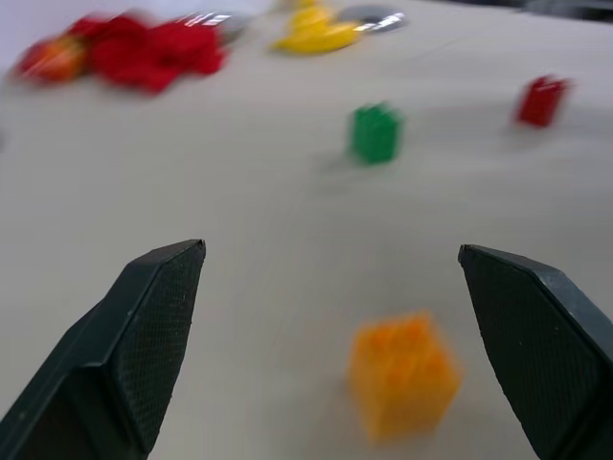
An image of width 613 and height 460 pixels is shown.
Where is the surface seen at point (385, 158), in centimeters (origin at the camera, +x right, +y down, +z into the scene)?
(6.7, -6.1, 31.8)

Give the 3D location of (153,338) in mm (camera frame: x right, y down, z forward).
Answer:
(-28, 20, 68)

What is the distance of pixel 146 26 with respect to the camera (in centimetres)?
50.6

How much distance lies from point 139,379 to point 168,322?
0.01m

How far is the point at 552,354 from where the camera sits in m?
0.07

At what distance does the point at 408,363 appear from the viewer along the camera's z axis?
13.8 cm

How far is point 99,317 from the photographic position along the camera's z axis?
62mm

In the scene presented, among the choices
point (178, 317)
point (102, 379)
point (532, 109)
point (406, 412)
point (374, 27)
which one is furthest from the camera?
point (374, 27)

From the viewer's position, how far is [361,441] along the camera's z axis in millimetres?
145

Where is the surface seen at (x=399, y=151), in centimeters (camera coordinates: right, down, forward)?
(8.2, -7.0, 33.1)

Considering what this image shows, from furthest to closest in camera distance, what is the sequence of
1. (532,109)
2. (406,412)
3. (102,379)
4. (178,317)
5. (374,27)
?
(374,27), (532,109), (406,412), (178,317), (102,379)

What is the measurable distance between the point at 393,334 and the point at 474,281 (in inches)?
2.34

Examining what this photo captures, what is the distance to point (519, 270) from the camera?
3.02 inches

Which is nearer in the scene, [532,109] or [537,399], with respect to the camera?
[537,399]

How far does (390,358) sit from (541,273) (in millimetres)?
78

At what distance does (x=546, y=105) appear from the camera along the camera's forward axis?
0.37 m

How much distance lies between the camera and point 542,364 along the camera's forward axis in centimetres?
6.8

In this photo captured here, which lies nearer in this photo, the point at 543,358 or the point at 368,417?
the point at 543,358

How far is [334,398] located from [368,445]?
22 millimetres

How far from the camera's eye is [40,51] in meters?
0.49

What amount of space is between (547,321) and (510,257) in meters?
0.02

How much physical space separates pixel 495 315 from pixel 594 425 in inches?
1.09

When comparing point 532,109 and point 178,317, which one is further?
point 532,109
